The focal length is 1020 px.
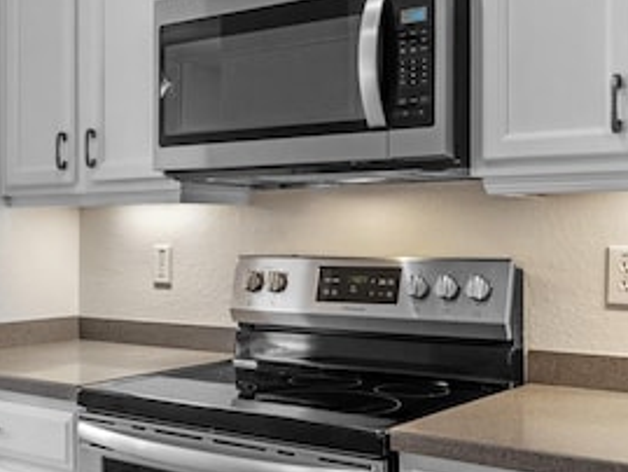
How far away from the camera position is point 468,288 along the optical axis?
232 cm

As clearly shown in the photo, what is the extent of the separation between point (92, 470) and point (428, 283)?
2.85 ft

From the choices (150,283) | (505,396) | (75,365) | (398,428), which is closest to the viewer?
(398,428)

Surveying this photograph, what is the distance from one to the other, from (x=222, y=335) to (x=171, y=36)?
2.81ft

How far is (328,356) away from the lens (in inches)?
99.0

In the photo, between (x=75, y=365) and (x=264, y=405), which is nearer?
(x=264, y=405)

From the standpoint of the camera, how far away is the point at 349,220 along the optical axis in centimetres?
259

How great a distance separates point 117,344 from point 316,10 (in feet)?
4.27

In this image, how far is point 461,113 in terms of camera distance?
2.08 meters

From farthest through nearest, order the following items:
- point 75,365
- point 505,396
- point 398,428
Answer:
1. point 75,365
2. point 505,396
3. point 398,428

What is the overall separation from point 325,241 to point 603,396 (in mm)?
800

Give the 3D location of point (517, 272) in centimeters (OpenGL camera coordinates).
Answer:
(44, -8, -230)

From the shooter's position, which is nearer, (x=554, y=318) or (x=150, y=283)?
(x=554, y=318)

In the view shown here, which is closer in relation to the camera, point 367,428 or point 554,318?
point 367,428

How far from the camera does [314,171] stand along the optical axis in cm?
232

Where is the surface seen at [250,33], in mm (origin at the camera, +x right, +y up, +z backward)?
(-145, 459, -2312)

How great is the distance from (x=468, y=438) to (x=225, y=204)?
1227 millimetres

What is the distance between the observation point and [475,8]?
2088mm

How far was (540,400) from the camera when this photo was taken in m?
2.09

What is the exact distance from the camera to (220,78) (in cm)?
236

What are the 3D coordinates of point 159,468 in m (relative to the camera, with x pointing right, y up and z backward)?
(-0.32, -0.48, -2.09)

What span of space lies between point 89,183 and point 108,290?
20.0 inches

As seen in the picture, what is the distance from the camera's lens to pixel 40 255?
3053 mm
